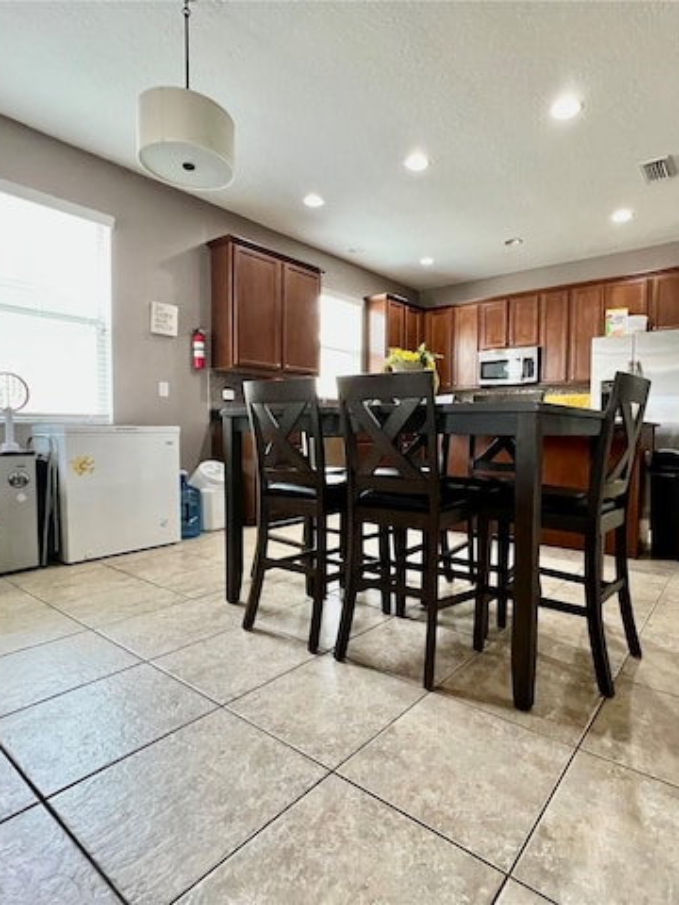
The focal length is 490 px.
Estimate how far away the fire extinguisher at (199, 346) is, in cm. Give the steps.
Endpoints: (198, 327), (198, 371)
True span ≈ 35.7 cm
Apparent span = 371 − 327 = 44 px
Distance from the camera = focal length × true span ÷ apparent span = 490 × 35.7 ÷ 44 = 397.6 cm
